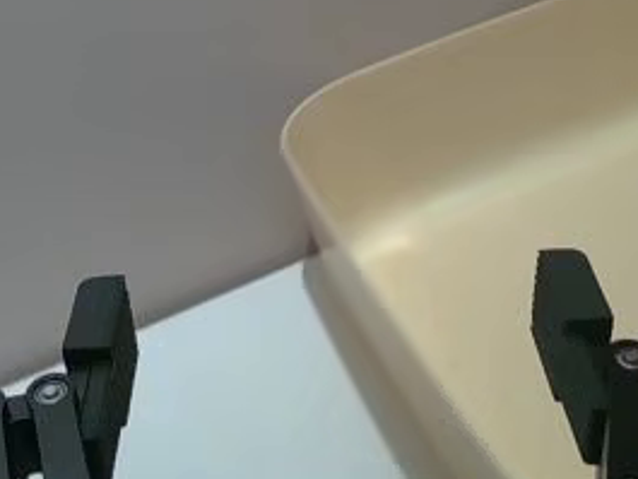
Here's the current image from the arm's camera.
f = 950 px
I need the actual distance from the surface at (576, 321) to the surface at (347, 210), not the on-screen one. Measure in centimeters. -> About 26.8 centimeters.
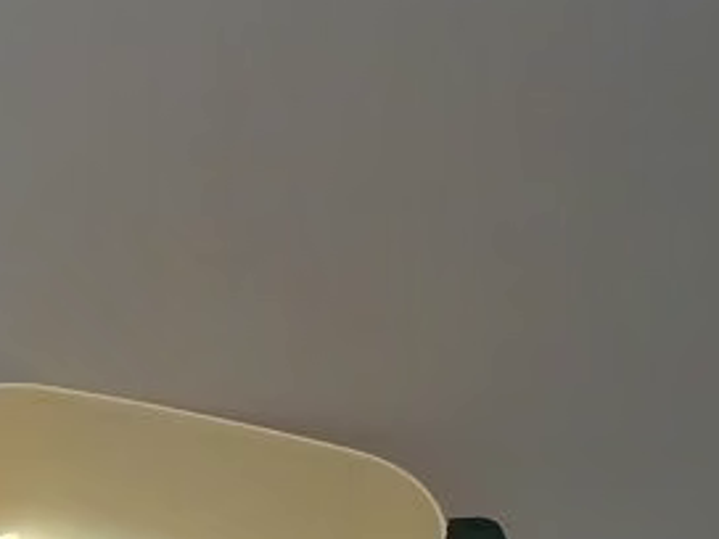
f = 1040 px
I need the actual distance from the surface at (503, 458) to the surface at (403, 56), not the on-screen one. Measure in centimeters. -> About 15.3 centimeters.
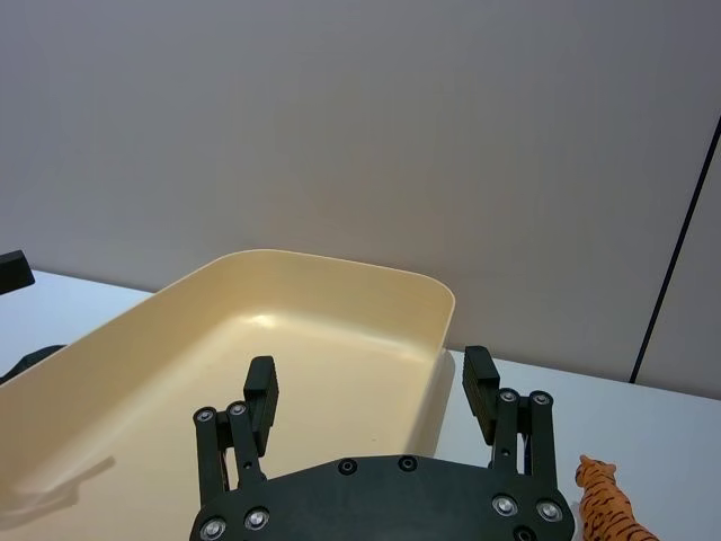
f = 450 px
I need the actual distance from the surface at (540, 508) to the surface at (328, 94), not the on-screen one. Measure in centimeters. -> About 35.5 centimeters.
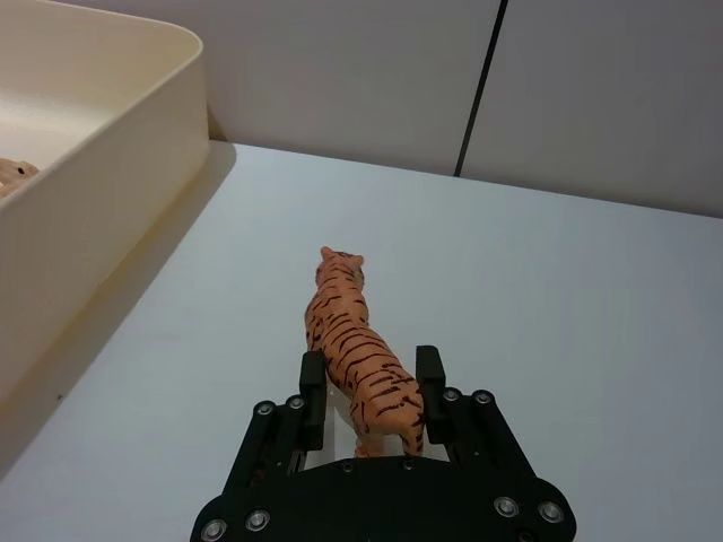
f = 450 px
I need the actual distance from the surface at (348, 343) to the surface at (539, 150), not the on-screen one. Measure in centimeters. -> About 23.0 centimeters.
